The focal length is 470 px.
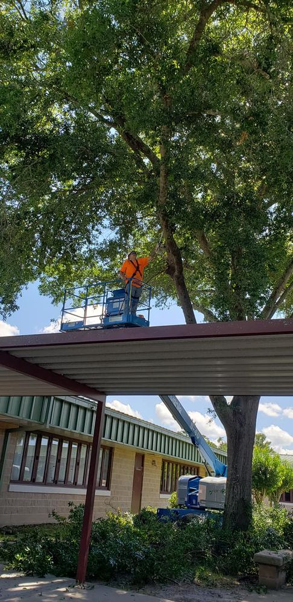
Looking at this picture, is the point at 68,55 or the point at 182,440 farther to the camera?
the point at 182,440

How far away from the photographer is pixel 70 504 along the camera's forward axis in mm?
11016

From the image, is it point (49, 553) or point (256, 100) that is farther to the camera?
point (256, 100)

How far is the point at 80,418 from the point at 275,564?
9.07 meters

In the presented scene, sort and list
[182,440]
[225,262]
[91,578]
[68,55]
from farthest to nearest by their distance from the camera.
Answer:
[182,440] → [225,262] → [68,55] → [91,578]

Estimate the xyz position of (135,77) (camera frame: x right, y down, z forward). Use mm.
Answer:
(-267, -5357, 11289)

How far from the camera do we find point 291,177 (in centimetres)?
1184

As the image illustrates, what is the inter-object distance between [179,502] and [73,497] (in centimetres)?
406

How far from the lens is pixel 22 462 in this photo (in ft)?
51.9

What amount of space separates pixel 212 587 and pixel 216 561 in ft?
5.00

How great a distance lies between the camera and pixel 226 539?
1116 centimetres

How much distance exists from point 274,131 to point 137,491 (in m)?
18.3

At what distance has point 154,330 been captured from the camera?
644cm

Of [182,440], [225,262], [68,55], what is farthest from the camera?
[182,440]

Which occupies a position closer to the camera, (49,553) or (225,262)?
(49,553)

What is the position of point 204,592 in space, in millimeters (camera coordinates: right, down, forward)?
(1024, 5187, 8398)

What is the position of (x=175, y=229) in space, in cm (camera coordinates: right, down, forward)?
(91, -221, 1463)

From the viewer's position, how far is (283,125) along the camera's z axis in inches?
424

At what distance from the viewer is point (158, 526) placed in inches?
442

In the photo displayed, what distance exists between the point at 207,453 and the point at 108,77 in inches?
552

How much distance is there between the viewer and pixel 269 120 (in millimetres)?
11172

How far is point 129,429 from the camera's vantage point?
19.9 m

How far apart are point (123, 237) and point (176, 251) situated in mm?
2360
